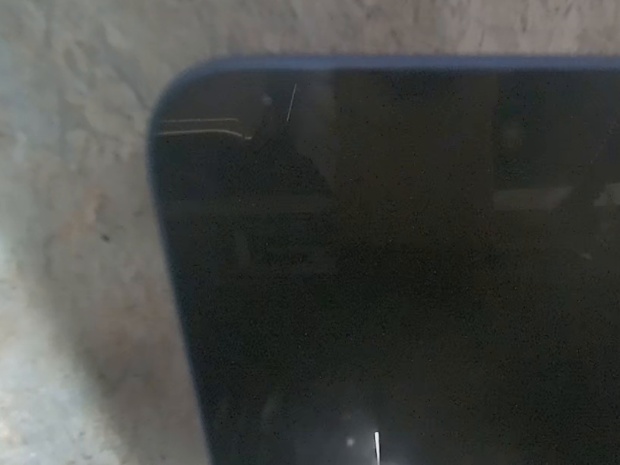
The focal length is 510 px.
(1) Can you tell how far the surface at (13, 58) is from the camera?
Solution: roughly 6.9 cm
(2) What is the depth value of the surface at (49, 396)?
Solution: roughly 8.8 cm
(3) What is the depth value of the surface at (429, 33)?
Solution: roughly 7.5 cm
